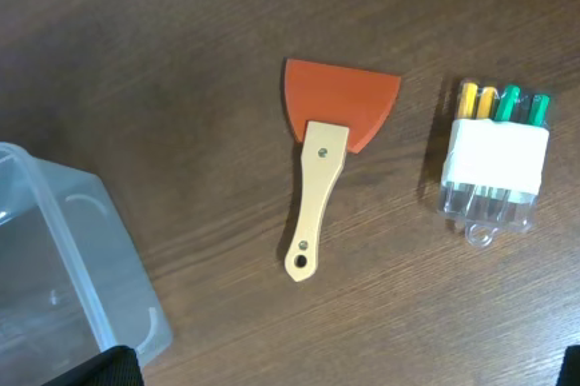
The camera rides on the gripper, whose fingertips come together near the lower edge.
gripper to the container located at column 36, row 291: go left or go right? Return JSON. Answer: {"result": "left"}
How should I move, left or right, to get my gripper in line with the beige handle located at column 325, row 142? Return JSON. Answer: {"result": "left"}
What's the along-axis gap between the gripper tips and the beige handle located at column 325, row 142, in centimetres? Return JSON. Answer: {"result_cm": 27.2}
